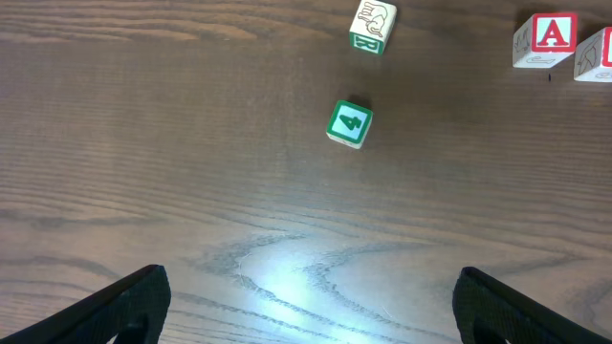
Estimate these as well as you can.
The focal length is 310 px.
From the camera's view, which of the two is not the rightmost: the red-bordered block located at x=556, y=25 or the green-marked cube located at x=351, y=118?
(A) the red-bordered block
(B) the green-marked cube
(B)
Moving your eyes downward from the top of the picture, which do you hit first: the green-marked cube located at x=351, y=118 or the red-bordered block located at x=556, y=25?
(A) the red-bordered block
(B) the green-marked cube
(A)
With zero at the image's left edge, would a horizontal ruler reading at the red-bordered block located at x=556, y=25 exceed one at the green-marked cube located at x=351, y=118?
(A) yes
(B) no
(A)
